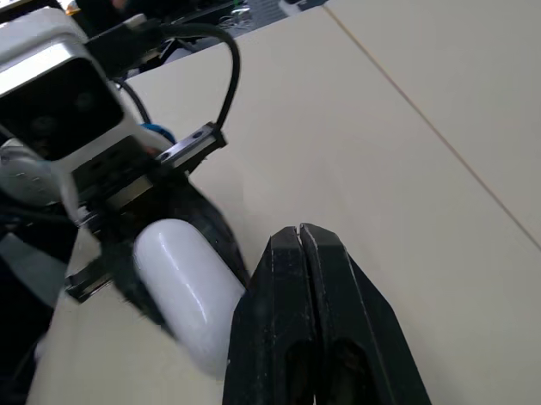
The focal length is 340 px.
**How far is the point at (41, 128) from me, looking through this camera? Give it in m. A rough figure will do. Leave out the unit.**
0.12

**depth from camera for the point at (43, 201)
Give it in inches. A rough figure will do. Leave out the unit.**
11

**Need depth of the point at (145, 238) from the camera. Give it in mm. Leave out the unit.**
119

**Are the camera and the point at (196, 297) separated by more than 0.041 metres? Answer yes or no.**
Yes

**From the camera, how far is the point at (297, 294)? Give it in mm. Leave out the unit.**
65

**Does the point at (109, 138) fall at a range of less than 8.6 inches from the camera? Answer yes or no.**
Yes

